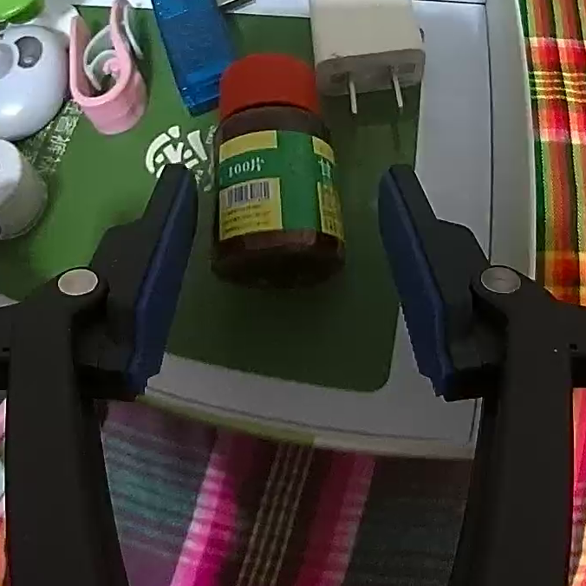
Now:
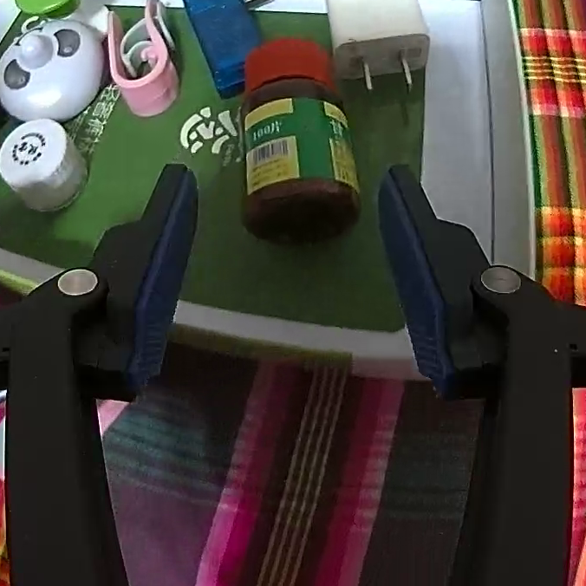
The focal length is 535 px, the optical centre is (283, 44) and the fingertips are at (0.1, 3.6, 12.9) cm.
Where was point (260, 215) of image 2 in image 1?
[235, 263]
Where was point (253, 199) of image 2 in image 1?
[227, 246]
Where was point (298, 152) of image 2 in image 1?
[281, 197]
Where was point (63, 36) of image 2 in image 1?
[24, 45]
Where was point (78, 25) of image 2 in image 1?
[42, 31]
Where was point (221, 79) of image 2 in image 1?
[190, 95]
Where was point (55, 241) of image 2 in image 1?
[14, 272]
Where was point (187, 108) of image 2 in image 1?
[154, 127]
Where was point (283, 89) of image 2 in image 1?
[265, 118]
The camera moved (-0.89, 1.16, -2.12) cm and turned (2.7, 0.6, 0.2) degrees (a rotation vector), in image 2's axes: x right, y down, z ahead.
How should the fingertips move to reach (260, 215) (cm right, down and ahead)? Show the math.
Same point in image 1: (235, 263)
Lens distortion: too large to triangulate
Depth ≈ 13.0 cm
Right of the camera ≈ -0.6 cm
Down from the camera ≈ 4.3 cm
From the fingertips = (right, down, depth) − fingertips = (-0.6, 4.3, 13.0) − (0.1, 3.6, 12.9) = (-0.7, 0.7, 0.1) cm
Between the fingers? yes
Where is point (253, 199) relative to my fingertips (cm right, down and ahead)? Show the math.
Same point in image 1: (227, 246)
Lens distortion: too large to triangulate
Depth ≈ 12.9 cm
Right of the camera ≈ -0.7 cm
Down from the camera ≈ 3.9 cm
From the fingertips = (right, down, depth) − fingertips = (-0.7, 3.9, 12.9) − (0.1, 3.6, 12.9) = (-0.8, 0.3, 0.0) cm
Between the fingers? yes
